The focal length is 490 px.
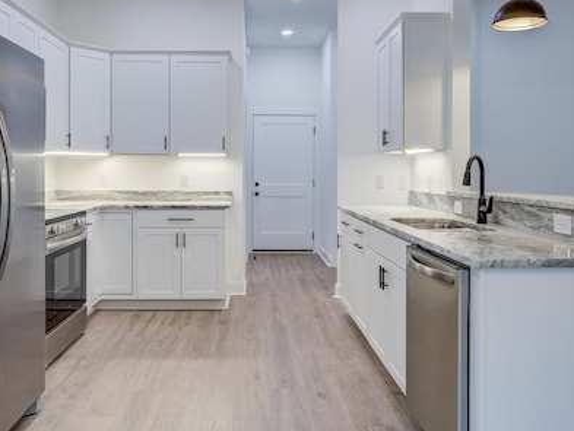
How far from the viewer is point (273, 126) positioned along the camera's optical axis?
7477 mm

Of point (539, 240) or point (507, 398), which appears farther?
point (539, 240)

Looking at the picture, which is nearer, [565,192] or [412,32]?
[412,32]

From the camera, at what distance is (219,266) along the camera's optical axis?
431 centimetres

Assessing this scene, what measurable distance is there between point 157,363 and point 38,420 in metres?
0.86

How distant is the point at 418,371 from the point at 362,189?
8.73ft

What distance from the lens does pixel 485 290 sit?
1.79 m

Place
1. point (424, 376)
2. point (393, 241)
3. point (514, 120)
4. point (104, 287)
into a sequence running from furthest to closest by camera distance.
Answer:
point (514, 120) > point (104, 287) > point (393, 241) > point (424, 376)

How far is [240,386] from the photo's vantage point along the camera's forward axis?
2876mm

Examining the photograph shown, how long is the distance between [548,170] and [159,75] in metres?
4.32

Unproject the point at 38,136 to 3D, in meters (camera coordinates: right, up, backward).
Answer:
(-1.25, 0.40, -2.37)

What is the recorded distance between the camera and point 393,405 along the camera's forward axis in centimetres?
268

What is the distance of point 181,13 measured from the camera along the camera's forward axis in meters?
4.70

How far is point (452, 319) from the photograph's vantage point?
6.18 ft

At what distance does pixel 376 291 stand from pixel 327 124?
13.4 feet

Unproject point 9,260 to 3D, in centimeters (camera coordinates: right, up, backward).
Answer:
(-121, -20, -208)

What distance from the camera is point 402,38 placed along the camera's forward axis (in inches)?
139

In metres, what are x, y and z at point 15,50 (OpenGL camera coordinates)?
(-1.23, 0.75, -2.10)

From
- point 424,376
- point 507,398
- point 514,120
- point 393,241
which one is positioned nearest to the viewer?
point 507,398

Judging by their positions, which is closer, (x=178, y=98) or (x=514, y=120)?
(x=178, y=98)

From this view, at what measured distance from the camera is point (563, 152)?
18.4 feet

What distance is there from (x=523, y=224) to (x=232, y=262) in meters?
2.95

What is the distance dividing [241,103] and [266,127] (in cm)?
262
